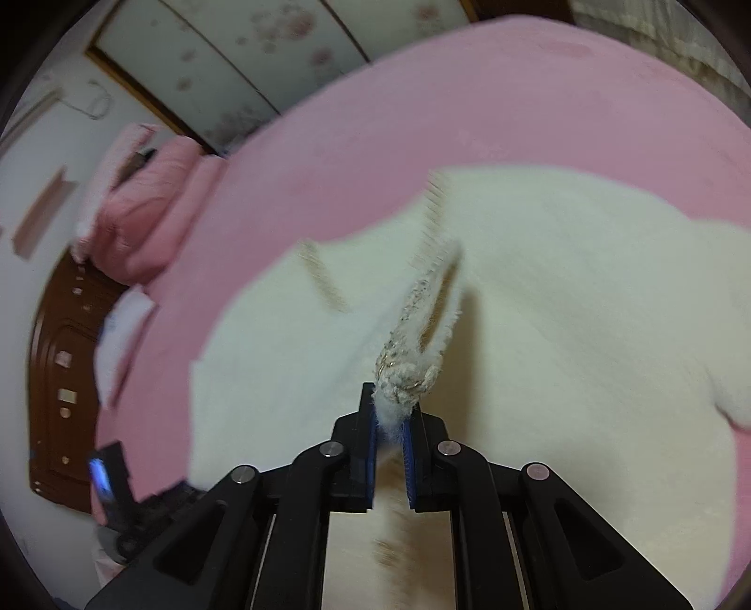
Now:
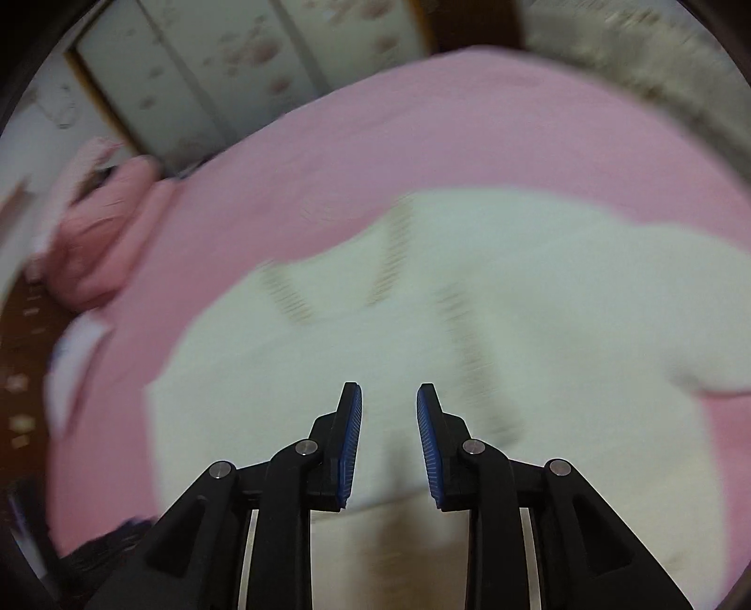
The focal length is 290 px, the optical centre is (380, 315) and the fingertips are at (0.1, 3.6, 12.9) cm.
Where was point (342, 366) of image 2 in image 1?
[371, 356]
